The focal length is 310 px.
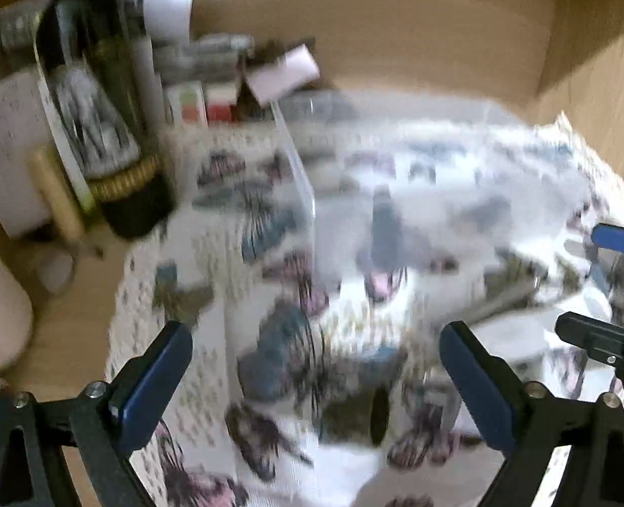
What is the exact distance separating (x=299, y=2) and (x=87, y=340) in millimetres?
394

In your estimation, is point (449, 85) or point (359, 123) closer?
point (359, 123)

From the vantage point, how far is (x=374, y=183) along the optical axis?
285mm

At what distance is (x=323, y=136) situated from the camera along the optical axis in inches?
12.12

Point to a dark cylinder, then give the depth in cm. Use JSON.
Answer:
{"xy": [379, 416], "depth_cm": 14.8}

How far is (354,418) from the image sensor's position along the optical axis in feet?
0.485

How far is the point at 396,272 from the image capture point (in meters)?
0.214

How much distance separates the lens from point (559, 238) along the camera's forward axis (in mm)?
241

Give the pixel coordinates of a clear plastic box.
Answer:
[306,174]

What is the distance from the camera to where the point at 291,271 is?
0.692 ft

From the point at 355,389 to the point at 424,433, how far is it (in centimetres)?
4.8

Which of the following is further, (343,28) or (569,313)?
(343,28)

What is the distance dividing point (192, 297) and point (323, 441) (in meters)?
0.123

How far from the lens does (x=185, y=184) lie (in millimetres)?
274

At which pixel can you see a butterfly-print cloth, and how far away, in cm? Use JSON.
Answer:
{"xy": [276, 467], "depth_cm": 12.7}

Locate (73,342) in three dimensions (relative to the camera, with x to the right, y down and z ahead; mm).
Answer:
(-175, 68, 171)

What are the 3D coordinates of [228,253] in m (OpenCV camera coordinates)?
(-0.061, 0.000, 0.221)

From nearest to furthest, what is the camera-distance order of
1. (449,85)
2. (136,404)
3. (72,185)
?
(136,404) → (72,185) → (449,85)

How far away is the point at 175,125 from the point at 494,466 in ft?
1.140

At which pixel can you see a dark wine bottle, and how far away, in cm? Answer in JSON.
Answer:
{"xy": [99, 103], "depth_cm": 15.0}

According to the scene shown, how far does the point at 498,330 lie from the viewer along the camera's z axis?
161 mm

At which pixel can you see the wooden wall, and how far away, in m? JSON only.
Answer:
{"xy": [417, 28], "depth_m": 0.314}
